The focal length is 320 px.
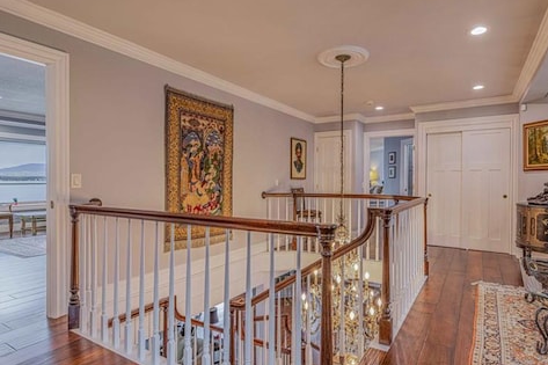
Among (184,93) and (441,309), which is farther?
(184,93)

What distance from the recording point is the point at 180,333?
386 cm

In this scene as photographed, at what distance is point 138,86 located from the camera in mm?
3283

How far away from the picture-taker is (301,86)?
434 centimetres

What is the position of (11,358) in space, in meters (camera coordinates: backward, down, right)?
(-2.11, 1.11, -1.65)

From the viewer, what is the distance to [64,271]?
2.71m

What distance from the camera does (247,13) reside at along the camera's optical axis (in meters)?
2.49

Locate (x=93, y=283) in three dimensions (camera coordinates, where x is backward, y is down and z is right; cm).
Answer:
(-238, 73, -129)

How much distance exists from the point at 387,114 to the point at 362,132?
2.02 ft

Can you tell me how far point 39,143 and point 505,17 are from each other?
8.80 m

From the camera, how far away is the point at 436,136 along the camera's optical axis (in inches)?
205

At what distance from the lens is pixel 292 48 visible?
10.1 ft

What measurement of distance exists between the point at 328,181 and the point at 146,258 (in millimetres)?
3895

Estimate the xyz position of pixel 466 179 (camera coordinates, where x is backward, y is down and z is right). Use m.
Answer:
(-4.92, -0.06, 3.13)

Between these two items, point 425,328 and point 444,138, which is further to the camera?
point 444,138

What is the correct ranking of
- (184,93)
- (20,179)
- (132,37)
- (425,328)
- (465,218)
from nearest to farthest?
(425,328) < (132,37) < (184,93) < (465,218) < (20,179)

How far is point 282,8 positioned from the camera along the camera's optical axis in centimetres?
239

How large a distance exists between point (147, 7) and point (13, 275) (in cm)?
354

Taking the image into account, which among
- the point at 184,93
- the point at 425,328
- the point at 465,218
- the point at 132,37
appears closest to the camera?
the point at 425,328

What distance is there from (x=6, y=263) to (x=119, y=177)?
274 cm

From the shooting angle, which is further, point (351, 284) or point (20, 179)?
point (20, 179)

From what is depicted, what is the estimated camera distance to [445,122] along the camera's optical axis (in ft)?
16.6

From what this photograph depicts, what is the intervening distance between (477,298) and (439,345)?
1.11m
